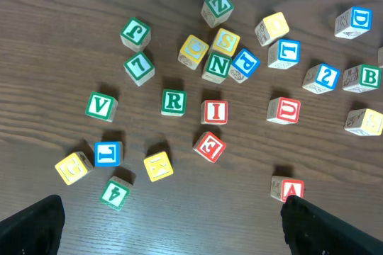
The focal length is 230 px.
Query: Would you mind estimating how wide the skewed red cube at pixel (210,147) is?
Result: 3.4 cm
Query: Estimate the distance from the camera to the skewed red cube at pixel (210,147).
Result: 29.7 cm
